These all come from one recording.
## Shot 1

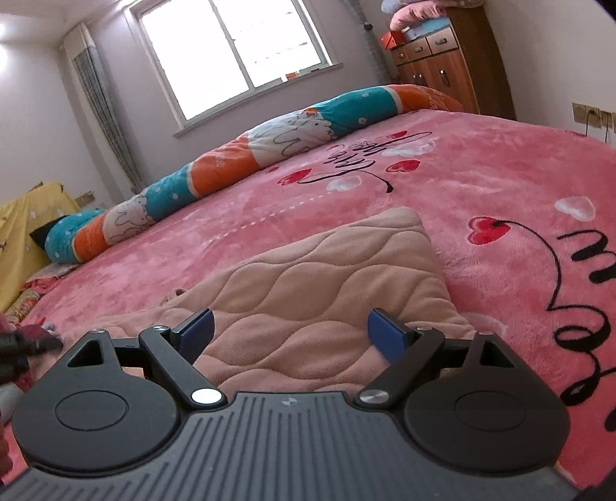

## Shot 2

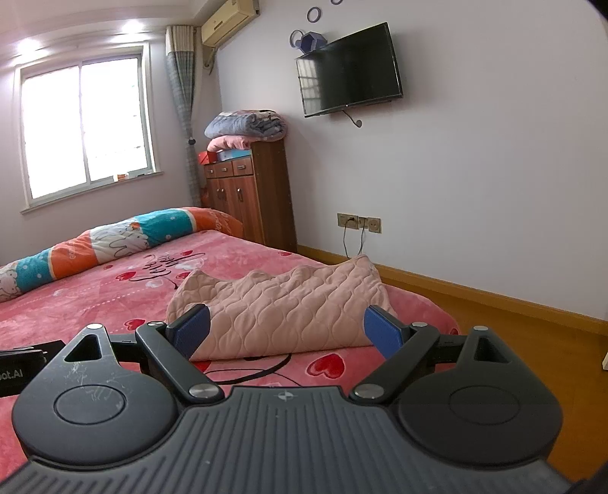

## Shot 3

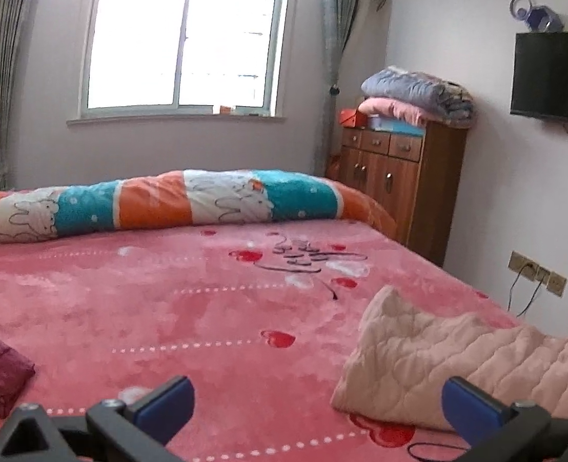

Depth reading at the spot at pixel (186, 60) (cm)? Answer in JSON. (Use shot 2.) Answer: {"estimate_cm": 212.7}
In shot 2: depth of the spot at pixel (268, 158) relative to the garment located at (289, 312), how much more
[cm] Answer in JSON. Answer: {"estimate_cm": 142.2}
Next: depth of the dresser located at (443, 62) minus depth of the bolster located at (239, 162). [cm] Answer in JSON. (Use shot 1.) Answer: {"estimate_cm": 28.2}
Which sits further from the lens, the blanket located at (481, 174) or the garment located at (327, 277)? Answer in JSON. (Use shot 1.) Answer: {"estimate": "blanket"}
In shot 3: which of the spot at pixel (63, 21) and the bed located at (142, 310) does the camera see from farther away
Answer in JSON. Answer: {"estimate": "spot at pixel (63, 21)"}
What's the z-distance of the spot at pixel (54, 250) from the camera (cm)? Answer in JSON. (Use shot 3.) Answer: {"estimate_cm": 92.8}
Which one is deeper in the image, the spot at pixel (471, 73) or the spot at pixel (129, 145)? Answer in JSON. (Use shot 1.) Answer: {"estimate": "spot at pixel (129, 145)"}
